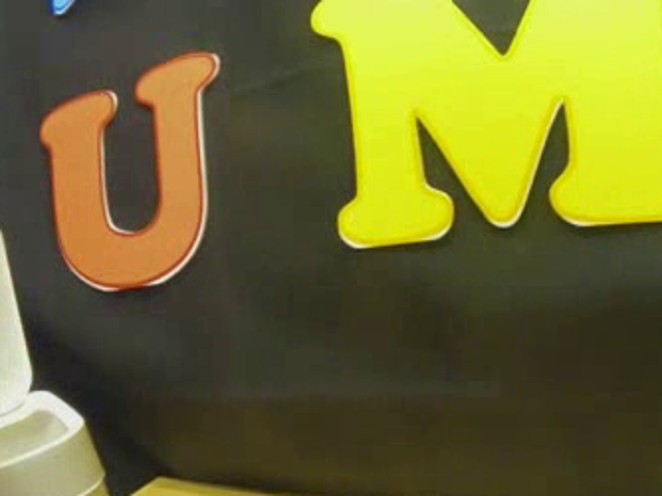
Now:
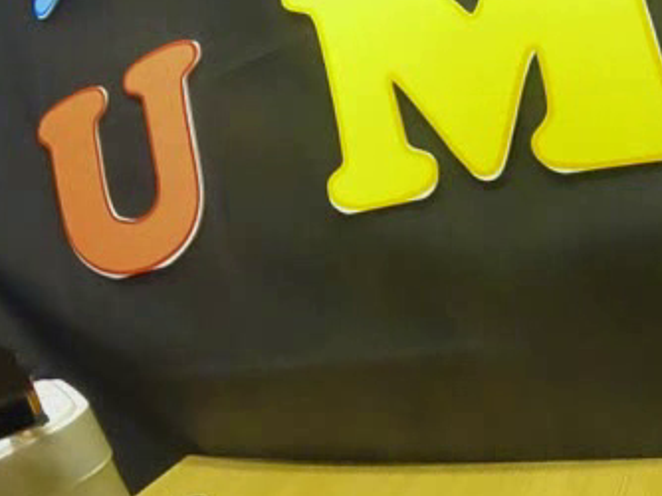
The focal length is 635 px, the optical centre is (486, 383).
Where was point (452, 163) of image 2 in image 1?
[469, 206]
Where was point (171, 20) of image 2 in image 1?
[193, 31]
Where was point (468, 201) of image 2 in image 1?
[480, 245]
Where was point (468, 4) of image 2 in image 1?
[501, 46]
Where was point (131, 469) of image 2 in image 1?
[113, 489]
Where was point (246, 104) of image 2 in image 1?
[262, 125]
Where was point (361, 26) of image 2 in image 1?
[390, 58]
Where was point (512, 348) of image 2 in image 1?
[508, 392]
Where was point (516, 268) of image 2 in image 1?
[521, 314]
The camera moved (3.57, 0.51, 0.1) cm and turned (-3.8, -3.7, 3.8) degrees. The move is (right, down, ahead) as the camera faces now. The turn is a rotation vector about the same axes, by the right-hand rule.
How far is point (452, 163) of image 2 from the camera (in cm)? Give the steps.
Match in image 1: (469, 206)
Lens distortion: too large to triangulate
Estimated depth ~ 52.9 cm
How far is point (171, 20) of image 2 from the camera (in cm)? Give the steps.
Match in image 1: (193, 31)
Lens distortion: too large to triangulate
Estimated depth ~ 52.7 cm
